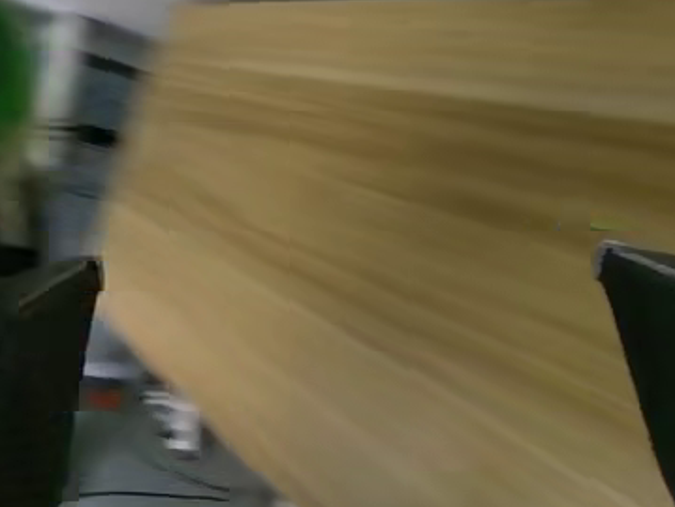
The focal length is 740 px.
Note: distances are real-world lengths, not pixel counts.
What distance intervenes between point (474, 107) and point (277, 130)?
0.534 feet

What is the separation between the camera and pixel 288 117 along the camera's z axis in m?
0.481

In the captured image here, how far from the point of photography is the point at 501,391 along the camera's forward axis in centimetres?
32.4

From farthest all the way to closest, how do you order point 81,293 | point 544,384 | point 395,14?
point 395,14 > point 544,384 > point 81,293

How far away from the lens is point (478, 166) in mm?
357

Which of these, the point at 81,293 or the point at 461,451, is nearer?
the point at 81,293

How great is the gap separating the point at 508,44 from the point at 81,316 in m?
0.307

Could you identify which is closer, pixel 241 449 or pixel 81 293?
pixel 81 293

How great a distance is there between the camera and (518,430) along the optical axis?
1.034ft

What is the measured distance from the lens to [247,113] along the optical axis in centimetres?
51.9

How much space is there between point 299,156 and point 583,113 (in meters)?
0.192

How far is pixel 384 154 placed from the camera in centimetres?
40.6

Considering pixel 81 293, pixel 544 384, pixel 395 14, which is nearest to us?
pixel 81 293

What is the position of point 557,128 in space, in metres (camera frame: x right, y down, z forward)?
(0.098, -0.056, 0.330)

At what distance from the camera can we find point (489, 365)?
0.331 m

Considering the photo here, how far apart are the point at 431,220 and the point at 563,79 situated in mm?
91

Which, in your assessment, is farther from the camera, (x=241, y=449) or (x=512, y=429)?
(x=241, y=449)

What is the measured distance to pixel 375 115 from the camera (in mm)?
418

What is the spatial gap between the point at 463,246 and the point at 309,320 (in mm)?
110

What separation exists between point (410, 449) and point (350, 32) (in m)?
0.248

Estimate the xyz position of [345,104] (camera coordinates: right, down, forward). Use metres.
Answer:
(0.005, -0.090, 0.440)

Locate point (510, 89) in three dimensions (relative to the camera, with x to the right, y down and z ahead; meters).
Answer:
(0.082, -0.078, 0.352)

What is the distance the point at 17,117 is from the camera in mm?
146
